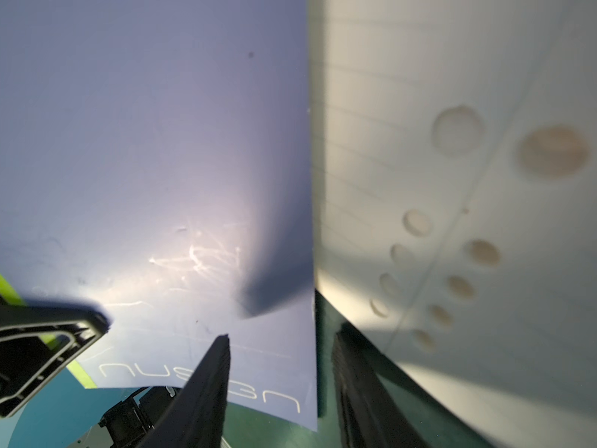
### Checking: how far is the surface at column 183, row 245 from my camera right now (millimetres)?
85 millimetres.

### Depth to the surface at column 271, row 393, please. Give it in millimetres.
130 millimetres.

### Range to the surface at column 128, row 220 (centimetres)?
8.3 centimetres.

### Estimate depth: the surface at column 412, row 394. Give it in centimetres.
8.2 centimetres.

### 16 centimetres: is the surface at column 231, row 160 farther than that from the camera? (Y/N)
N.

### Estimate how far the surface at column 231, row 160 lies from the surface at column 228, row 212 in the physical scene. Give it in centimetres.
1.5 centimetres.

